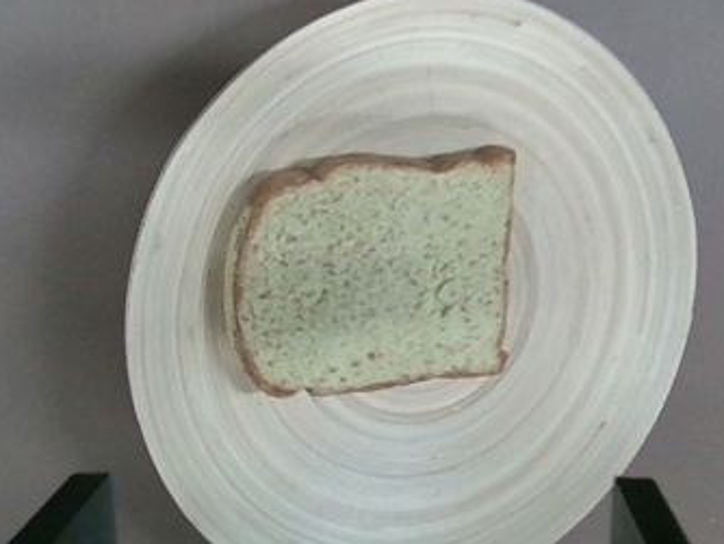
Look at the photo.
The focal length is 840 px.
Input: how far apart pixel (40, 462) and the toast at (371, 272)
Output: The toast at (371, 272) lies at a distance from pixel (40, 462) of about 169 mm.
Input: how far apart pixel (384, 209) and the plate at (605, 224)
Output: The plate at (605, 224) lies at a distance from pixel (384, 209) of about 135 mm.
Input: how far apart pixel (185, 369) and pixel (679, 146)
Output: Pixel (679, 146) lies at a distance from pixel (185, 369) of about 314 mm.
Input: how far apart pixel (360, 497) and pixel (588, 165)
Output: Pixel (588, 165) lies at a distance from pixel (360, 497) of about 205 mm.
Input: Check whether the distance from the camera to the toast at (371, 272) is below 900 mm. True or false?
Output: True
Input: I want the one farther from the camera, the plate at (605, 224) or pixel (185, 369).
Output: Of the plate at (605, 224) and pixel (185, 369), the more distant from the viewpoint is the plate at (605, 224).
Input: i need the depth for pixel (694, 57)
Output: The z-distance from the camera to pixel (694, 57) is 479 mm.
